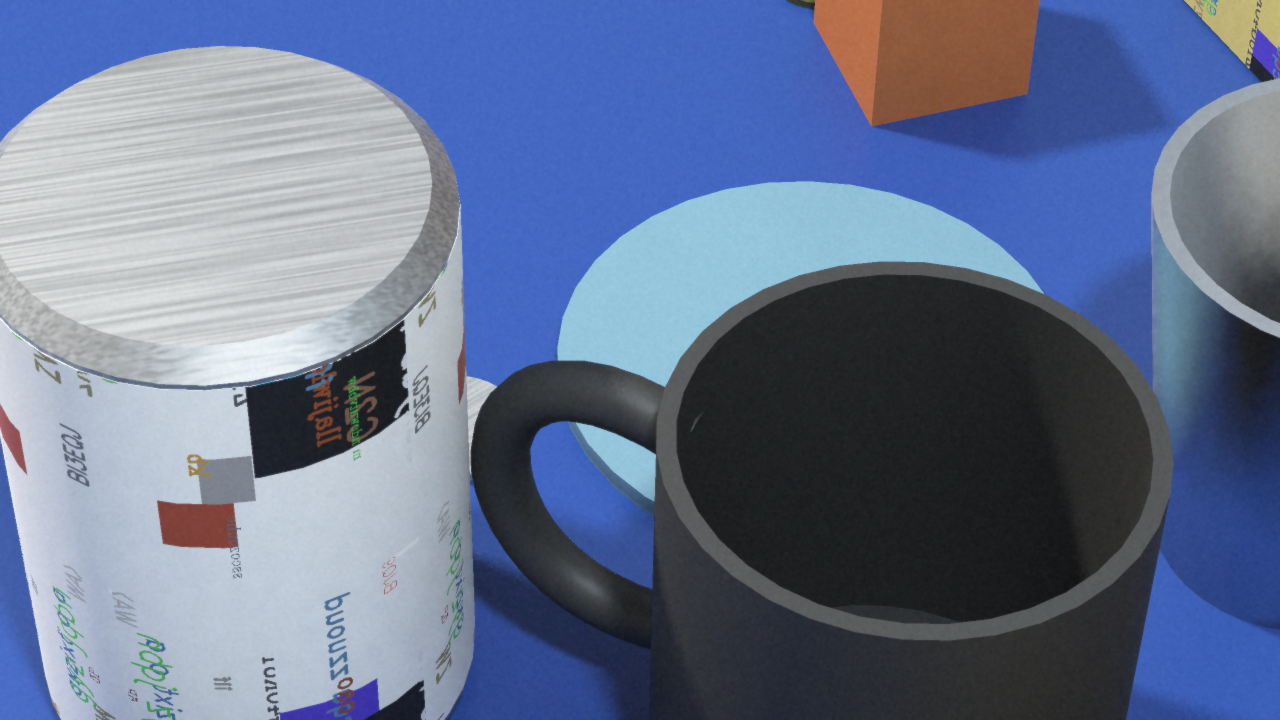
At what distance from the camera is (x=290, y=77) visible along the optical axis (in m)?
0.501

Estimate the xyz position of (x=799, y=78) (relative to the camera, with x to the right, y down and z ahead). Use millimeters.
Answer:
(33, -58, 671)

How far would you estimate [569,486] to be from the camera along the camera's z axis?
0.590m

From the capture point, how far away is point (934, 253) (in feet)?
2.062

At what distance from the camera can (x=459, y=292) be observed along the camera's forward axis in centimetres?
49.2

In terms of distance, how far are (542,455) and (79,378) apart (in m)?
0.146

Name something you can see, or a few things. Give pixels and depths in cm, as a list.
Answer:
- mug (865, 503): 54.7 cm

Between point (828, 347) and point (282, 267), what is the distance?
95mm

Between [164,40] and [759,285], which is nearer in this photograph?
[759,285]

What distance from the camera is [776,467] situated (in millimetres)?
533

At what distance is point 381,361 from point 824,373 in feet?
0.275

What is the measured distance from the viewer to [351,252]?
474mm

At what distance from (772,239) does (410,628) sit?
0.474 feet

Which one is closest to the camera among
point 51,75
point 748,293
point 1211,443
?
point 1211,443

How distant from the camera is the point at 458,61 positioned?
673 mm

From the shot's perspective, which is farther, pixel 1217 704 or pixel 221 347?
pixel 1217 704

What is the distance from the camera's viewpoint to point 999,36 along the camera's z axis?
0.654m

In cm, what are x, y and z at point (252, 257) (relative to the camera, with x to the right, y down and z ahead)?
(-5.7, -1.5, 47.2)
